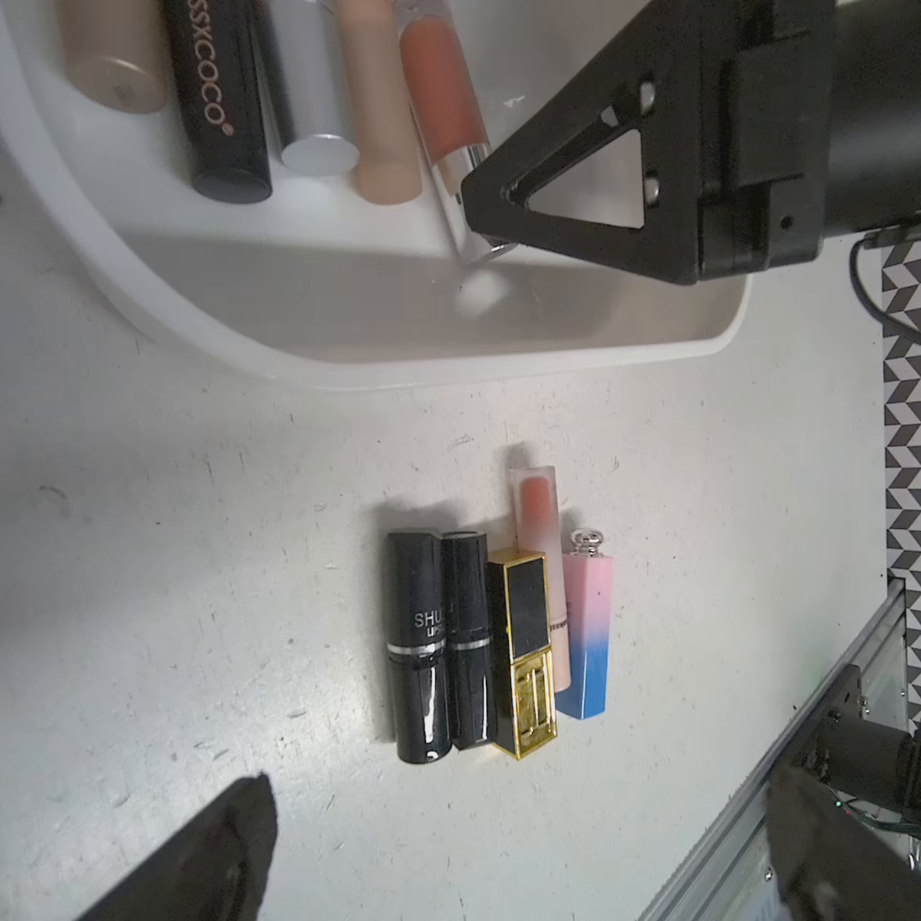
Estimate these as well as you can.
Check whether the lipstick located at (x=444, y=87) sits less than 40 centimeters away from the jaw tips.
yes

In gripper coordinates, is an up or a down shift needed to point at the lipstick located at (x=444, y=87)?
up

